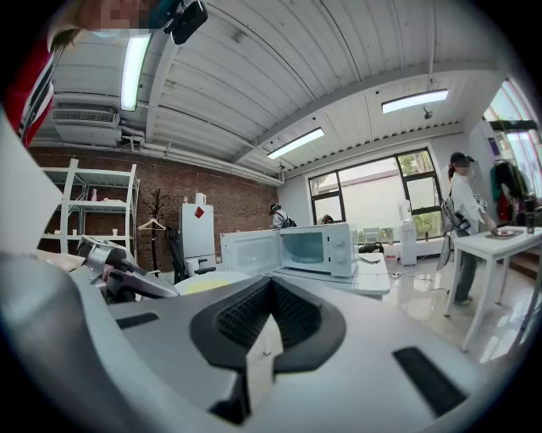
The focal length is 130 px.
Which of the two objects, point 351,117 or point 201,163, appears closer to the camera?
point 351,117

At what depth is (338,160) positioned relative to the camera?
111.62 inches

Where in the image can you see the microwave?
(318, 248)

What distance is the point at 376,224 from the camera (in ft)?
8.119

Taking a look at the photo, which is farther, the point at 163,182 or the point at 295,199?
the point at 295,199

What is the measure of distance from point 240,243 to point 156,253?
2.165 m

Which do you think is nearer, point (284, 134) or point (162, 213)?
point (162, 213)

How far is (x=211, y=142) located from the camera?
2.219 meters

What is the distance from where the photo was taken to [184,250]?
61.48 inches

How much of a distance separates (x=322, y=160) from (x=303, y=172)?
2.028 feet

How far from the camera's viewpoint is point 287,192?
399.6 centimetres

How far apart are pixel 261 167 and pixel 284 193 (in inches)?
45.06

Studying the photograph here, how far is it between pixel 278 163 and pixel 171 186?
260.0 centimetres

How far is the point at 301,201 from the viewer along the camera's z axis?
11.963 ft

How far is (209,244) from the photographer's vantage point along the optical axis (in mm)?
1839

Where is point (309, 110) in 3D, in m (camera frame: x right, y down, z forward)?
(0.556, -1.510, 1.489)

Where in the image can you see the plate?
[205,287]

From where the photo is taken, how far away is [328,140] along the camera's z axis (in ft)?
7.782

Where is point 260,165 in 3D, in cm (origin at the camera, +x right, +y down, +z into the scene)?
(-28.2, -136.6, 334.3)
